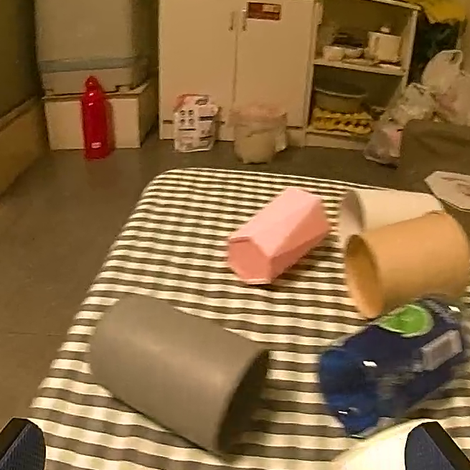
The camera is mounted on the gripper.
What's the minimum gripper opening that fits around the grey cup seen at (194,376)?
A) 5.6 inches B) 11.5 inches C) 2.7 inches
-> C
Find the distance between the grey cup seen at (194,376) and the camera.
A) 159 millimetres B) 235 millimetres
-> B
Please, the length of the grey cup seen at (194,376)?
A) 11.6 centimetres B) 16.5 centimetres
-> A
